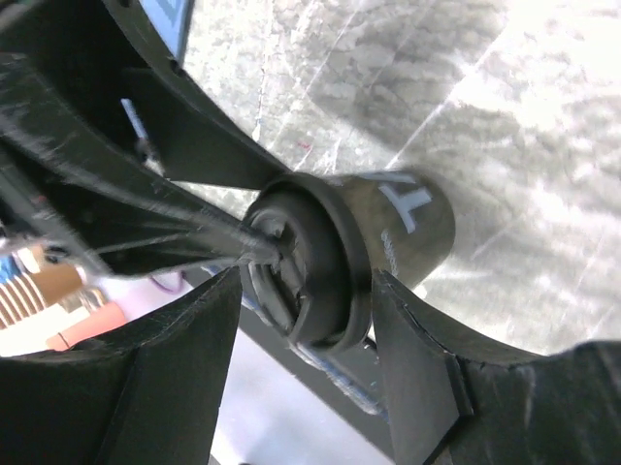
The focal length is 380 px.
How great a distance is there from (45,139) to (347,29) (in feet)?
0.584

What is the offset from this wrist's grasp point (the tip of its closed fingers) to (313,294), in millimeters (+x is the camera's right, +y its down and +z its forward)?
(4, 8, 8)

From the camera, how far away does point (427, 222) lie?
0.200m

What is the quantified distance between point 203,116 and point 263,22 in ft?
0.429

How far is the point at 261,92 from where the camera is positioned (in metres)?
0.293

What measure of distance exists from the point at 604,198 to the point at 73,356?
0.706 ft

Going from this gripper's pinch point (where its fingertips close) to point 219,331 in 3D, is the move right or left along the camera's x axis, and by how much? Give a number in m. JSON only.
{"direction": "left", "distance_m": 0.025}

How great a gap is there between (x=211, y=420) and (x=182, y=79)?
14.2 centimetres

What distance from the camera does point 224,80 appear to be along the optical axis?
31.3 centimetres

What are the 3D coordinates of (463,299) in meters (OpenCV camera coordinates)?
(0.096, 0.046, 0.251)

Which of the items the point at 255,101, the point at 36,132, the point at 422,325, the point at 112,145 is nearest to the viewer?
the point at 422,325

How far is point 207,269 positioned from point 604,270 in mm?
378

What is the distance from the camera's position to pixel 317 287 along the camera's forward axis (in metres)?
0.156

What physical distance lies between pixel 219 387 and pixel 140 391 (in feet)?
0.180

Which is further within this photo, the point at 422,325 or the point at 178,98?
the point at 178,98

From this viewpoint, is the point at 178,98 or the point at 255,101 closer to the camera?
the point at 178,98

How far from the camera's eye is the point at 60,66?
0.139m

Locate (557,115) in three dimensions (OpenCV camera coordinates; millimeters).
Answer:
(113, -54, 178)

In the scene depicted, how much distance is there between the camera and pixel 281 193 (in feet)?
0.579

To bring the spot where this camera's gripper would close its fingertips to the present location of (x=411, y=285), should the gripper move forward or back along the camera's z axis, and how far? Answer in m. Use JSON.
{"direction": "forward", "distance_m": 0.047}

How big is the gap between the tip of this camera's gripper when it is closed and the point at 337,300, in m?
0.020

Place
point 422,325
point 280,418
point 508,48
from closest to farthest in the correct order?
point 422,325, point 508,48, point 280,418

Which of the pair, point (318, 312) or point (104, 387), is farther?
point (318, 312)

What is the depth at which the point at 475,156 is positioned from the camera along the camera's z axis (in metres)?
0.210

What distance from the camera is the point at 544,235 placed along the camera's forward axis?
7.98 inches

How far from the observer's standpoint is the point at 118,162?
13.7 cm

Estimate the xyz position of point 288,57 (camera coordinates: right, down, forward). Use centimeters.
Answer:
(-2.0, -12.0, 26.4)
